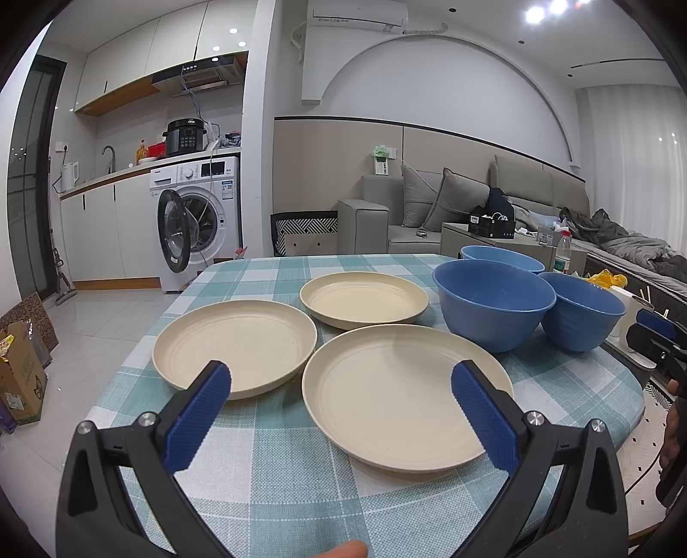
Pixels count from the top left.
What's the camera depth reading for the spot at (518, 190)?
1.99 m

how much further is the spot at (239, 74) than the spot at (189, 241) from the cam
0.30 m

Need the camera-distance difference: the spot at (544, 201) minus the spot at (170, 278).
0.58 m

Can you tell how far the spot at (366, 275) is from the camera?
0.49 m

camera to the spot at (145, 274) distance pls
1.55 m

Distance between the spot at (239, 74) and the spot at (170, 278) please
1.63 m

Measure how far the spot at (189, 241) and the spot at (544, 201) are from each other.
3.12 m

